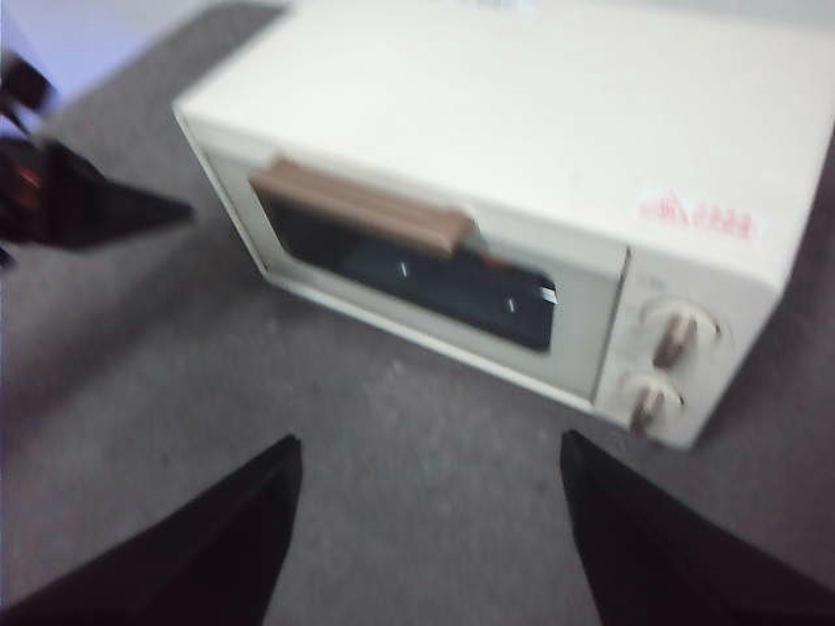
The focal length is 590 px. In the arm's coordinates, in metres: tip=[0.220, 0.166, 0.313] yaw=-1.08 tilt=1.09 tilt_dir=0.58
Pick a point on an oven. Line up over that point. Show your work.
Oven: pixel (547, 118)
Going straight down, the gripper lands: below the picture
Error right in the picture ≈ 0.053 m
Error up in the picture ≈ 0.235 m
Picture right, in the arm's axes = (cos(yaw), sin(yaw)) = (cos(-1.08), sin(-1.08)) = (0.471, -0.882)
Picture up, in the arm's axes = (-sin(yaw), cos(yaw)) = (0.882, 0.471)
Move = error right × picture right + error up × picture up = 0.053 × (0.471, -0.882) + 0.235 × (0.882, 0.471) = (0.232, 0.064) m
Goal = tip + move = (0.220, 0.166) + (0.232, 0.064) = (0.452, 0.230) m
Length of the move = √(0.232² + 0.064²) = 0.241 m
Lined up already (within 0.02 m)? 0.241 ≥ 0.02, so no
